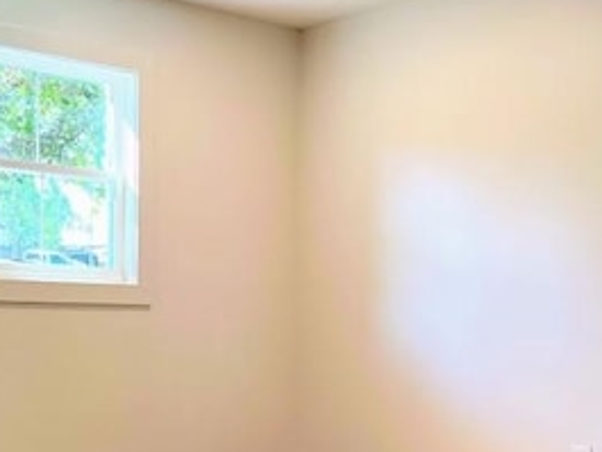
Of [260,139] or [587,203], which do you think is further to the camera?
[260,139]

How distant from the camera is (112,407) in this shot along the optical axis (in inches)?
173

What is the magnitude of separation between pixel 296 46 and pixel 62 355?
2.07 meters

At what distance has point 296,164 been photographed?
5281 mm

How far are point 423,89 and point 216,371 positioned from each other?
160 cm

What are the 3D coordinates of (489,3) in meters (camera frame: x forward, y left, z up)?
(4.58, -0.78, 0.94)

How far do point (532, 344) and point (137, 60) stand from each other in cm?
209

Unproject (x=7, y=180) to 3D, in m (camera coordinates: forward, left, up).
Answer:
(4.20, 1.23, 0.19)

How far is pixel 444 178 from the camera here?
4.69 metres

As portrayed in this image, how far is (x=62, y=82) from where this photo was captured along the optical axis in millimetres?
4474

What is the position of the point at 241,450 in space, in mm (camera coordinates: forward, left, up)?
(4894, 282, -1079)

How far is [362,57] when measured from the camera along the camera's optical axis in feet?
16.6

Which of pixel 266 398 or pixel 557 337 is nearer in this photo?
pixel 557 337

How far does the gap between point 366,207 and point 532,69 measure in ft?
3.30

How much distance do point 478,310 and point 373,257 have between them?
0.62 m

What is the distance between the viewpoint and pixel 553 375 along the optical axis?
4.24 meters

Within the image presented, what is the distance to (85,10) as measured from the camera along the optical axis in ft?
14.6

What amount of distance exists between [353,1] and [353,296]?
1381mm

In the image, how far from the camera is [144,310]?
14.9ft

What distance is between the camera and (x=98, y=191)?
4555 millimetres
